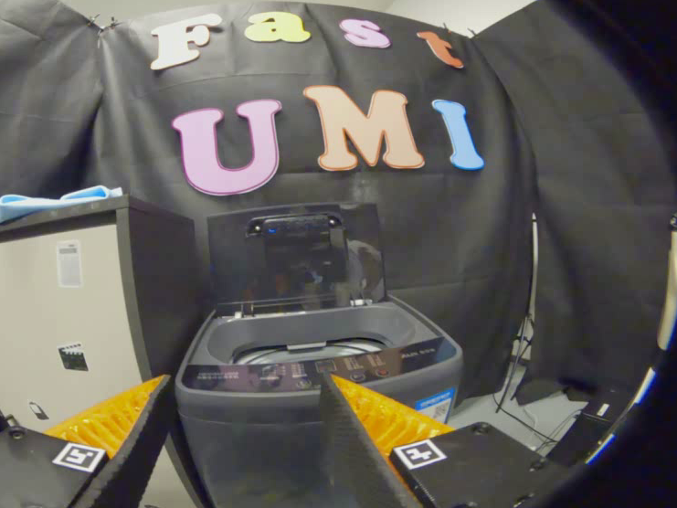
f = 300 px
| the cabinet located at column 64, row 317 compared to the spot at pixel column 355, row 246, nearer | cabinet located at column 64, row 317 |
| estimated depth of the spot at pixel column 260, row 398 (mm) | 260 |
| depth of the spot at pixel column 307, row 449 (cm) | 27.4 |
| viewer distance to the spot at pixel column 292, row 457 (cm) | 27.2 |
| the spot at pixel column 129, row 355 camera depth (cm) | 24.2 |
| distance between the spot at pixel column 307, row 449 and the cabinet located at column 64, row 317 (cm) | 33.2 |
